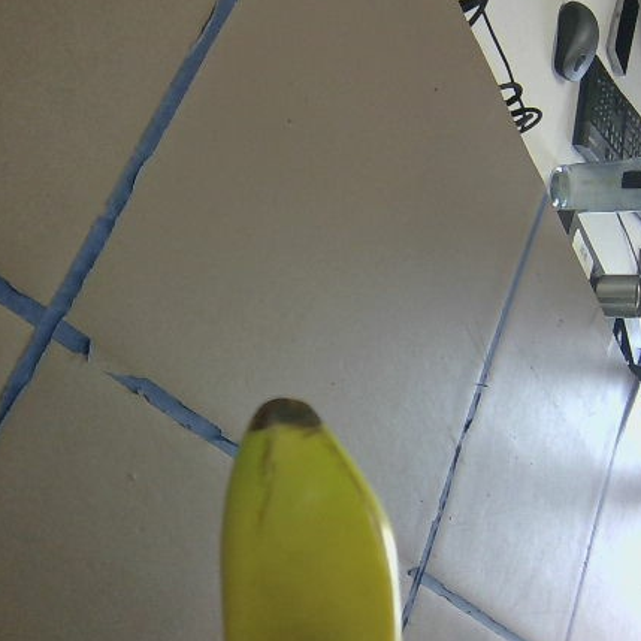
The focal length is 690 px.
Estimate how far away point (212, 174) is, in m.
0.38
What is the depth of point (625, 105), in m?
1.09
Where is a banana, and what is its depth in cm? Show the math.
Pixel: (310, 583)
Opposite edges: (221, 557), (393, 548)
Apparent size = sqrt((393 - 221)**2 + (557 - 548)**2) = 172 px
Physical size ~ 3.7 cm
Depth = focal length * physical size / apparent size = 690 * 3.7 / 172 = 14.8 cm
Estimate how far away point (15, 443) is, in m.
0.30
